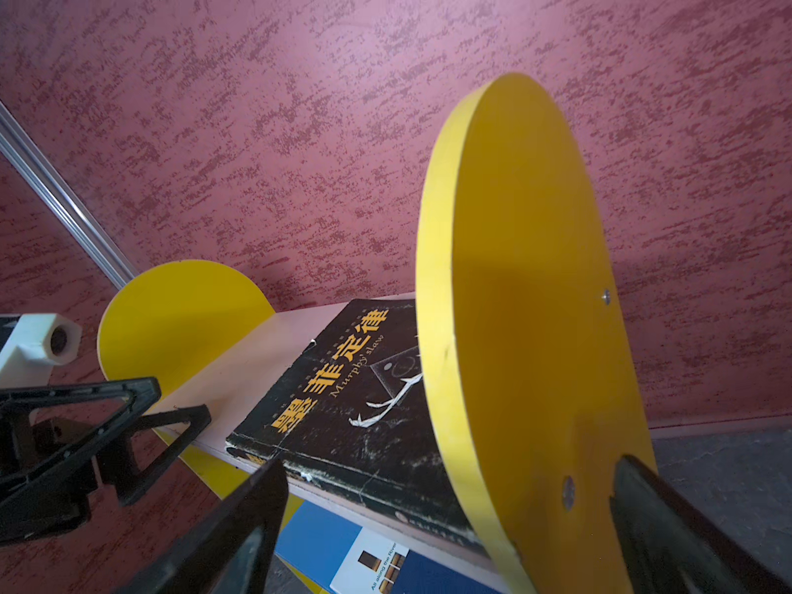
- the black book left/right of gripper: Left
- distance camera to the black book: 199 millimetres
